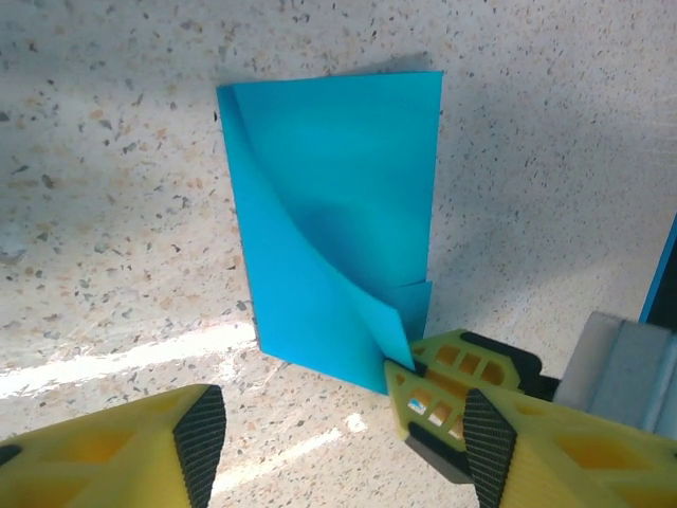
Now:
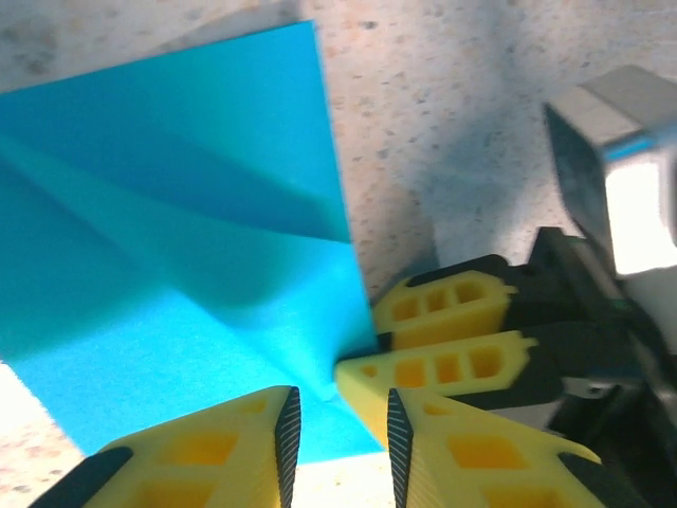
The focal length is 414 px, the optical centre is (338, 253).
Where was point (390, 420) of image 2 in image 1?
on the gripper
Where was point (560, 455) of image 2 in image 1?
on the gripper
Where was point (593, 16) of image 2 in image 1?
[599, 89]
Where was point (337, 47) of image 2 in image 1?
[453, 84]
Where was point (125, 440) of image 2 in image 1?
on the gripper
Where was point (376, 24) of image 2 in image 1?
[474, 75]
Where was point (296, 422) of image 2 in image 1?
on the gripper
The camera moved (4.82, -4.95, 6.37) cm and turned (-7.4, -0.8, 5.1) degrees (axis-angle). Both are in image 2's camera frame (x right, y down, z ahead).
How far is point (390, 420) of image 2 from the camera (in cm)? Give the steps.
In image 1: it moves with the camera, so can't triangulate
Depth by eye ~ 8.9 cm
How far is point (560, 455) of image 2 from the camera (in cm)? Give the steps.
In image 1: it moves with the camera, so can't triangulate
Depth by eye ~ 6.0 cm
